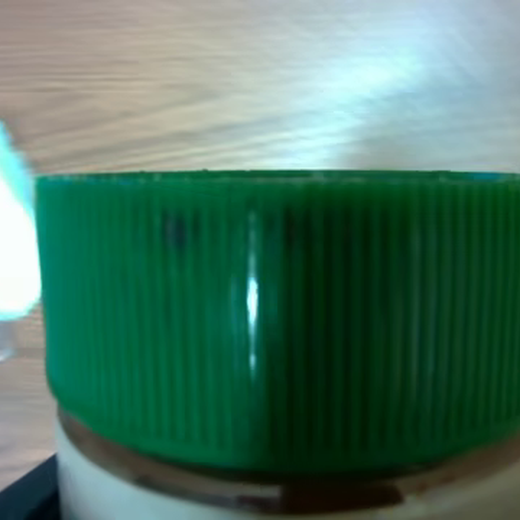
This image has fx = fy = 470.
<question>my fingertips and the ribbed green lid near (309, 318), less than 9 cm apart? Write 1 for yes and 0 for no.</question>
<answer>1</answer>
